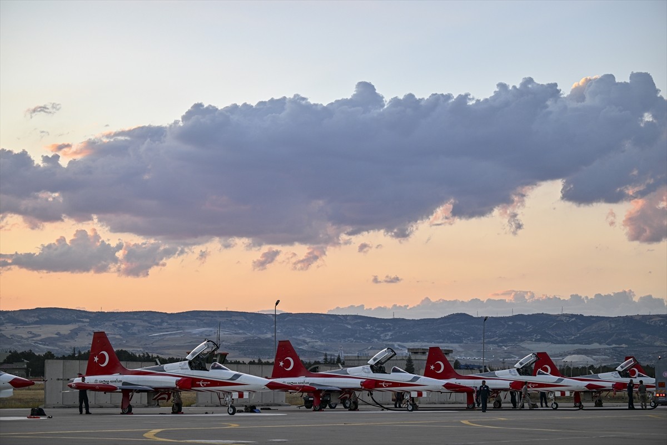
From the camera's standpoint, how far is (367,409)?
5247 centimetres

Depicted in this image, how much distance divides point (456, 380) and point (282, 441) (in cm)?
3265

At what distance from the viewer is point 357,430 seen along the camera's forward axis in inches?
1080

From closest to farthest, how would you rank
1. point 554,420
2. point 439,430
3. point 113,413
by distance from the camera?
point 439,430, point 554,420, point 113,413

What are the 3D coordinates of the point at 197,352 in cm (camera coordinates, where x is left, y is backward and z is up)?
(714, -4428, -682)

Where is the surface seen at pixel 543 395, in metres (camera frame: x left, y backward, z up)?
(-14.56, -58.59, -11.98)

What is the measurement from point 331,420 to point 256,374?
86.7ft

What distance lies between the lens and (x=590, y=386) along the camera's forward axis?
185 ft

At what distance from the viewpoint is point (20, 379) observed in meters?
34.2

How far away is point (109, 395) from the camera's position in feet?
172

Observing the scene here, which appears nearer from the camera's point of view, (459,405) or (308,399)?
(308,399)

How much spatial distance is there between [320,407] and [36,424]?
2107cm

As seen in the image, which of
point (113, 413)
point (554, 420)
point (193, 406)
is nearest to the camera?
point (554, 420)

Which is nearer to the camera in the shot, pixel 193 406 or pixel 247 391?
pixel 247 391

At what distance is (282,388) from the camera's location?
4612cm

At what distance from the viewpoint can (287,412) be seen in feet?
146

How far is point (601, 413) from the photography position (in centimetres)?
4272

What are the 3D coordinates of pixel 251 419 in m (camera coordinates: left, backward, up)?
(3.32, -34.31, -7.98)

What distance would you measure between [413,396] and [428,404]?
1918 cm

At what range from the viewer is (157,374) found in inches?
1710

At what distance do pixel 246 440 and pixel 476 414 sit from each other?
21.9m

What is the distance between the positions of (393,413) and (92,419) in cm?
1579

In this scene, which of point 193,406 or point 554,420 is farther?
point 193,406
